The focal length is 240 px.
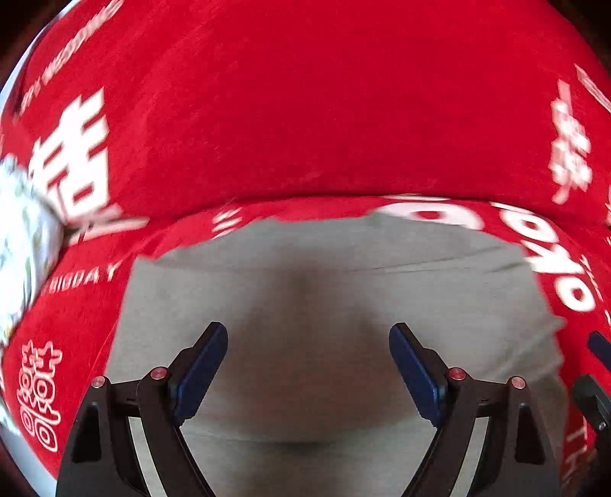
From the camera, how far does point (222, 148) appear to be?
0.236m

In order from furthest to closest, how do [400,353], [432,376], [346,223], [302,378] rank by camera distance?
[346,223]
[302,378]
[400,353]
[432,376]

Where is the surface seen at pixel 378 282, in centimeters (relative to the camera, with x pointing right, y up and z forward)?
(6.4, -1.9, 20.6)

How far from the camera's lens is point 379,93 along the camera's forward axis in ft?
0.602

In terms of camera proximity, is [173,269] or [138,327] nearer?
[138,327]

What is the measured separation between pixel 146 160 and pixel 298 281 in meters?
0.263

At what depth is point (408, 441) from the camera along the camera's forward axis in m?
0.115

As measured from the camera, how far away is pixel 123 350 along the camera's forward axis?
0.182 meters

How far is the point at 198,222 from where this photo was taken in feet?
1.046

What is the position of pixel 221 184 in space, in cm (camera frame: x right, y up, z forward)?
(-11.1, 9.9, 28.0)

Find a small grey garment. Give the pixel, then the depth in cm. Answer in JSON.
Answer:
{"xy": [325, 283], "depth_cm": 21.2}

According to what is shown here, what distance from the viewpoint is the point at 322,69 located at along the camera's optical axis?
0.567 ft

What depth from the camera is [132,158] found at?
0.246 meters

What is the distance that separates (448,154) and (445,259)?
12.5 cm

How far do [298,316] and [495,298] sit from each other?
0.192 m

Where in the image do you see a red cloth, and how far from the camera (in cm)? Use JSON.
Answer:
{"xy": [305, 114], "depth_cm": 20.5}

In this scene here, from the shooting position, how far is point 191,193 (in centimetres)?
29.1

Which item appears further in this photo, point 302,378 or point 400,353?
point 302,378

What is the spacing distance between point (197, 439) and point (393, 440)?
0.142m
